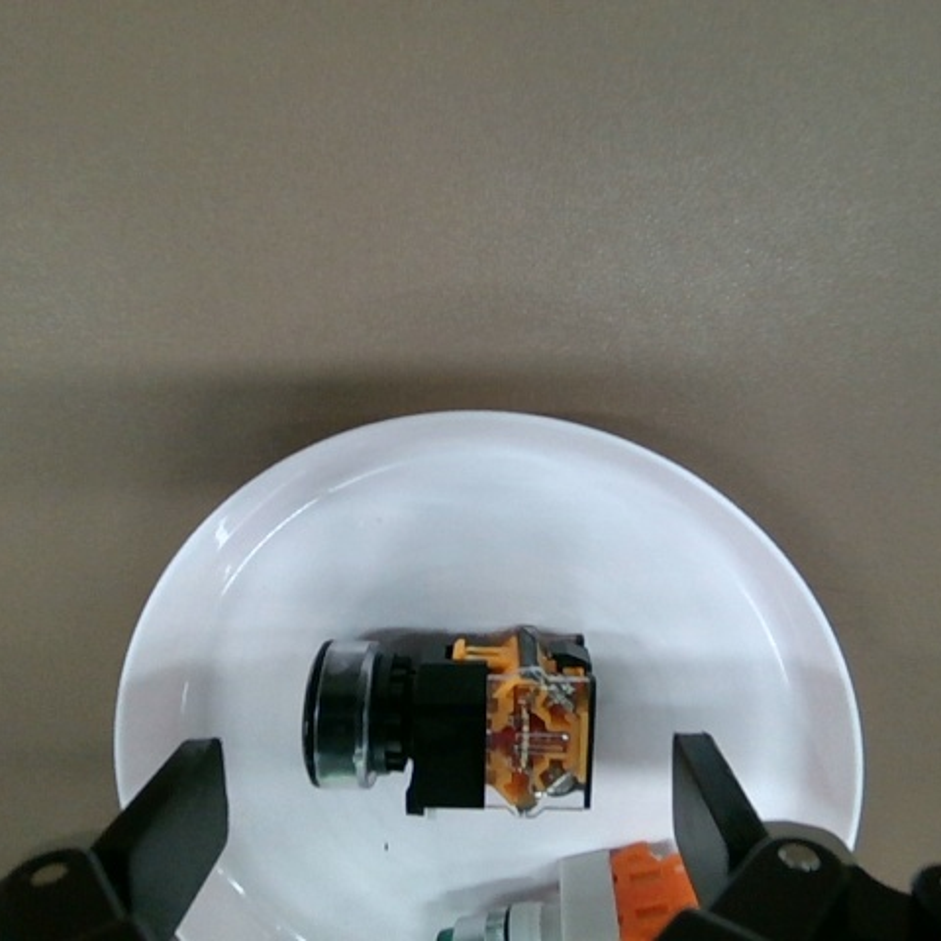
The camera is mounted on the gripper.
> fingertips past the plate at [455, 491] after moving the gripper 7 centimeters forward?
Yes
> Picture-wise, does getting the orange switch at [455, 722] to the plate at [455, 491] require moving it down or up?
Up
